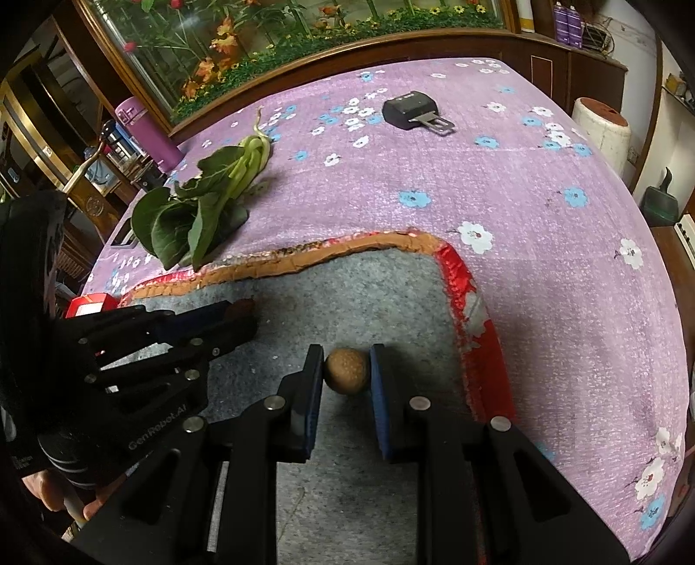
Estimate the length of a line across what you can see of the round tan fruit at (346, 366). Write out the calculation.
Actual size ≈ 2.1 cm
Opposite edges: (346, 347), (346, 395)
Size in pixels = 395 - 347 = 48 px
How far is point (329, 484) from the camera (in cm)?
10.6
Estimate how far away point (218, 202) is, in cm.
21.3
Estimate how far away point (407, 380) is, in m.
0.089
